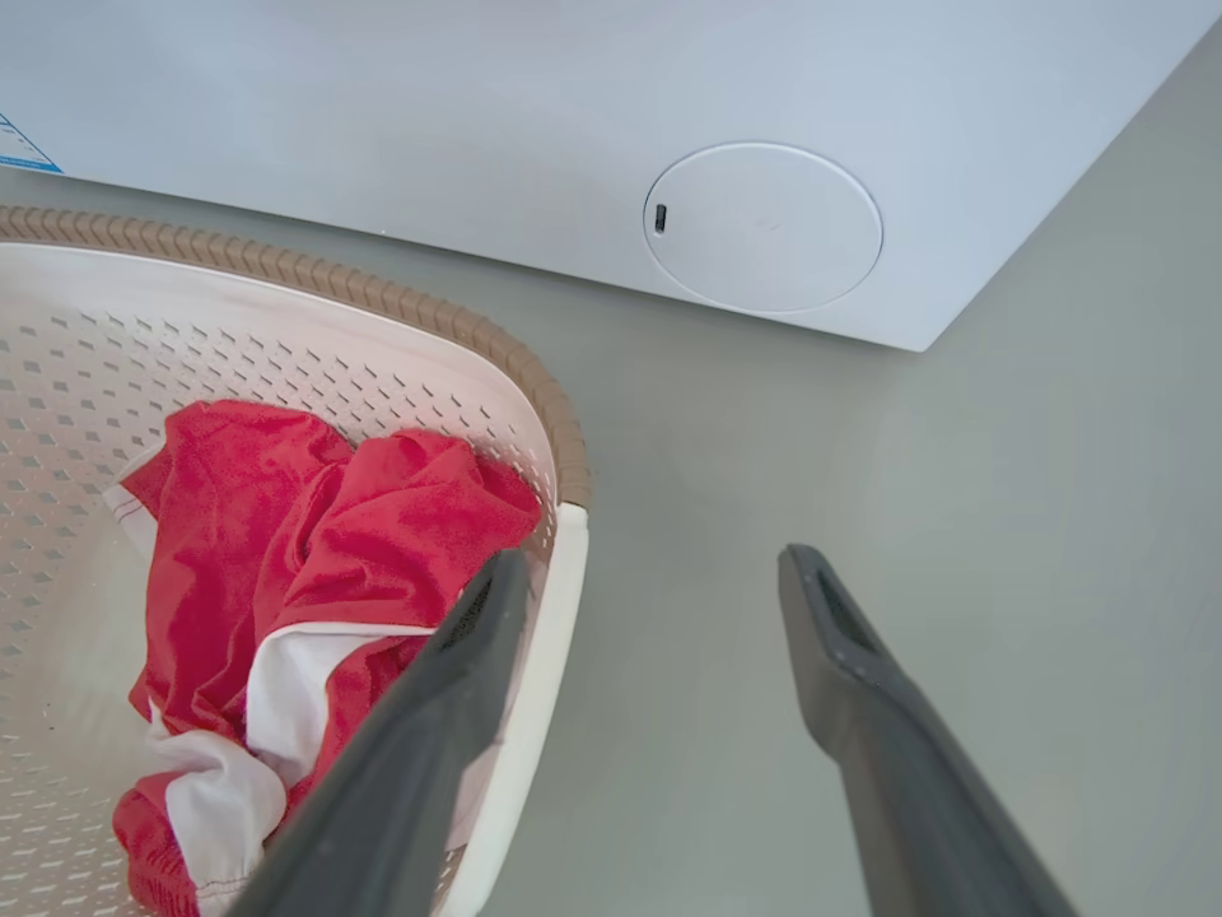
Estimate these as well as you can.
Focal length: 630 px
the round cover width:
11 centimetres
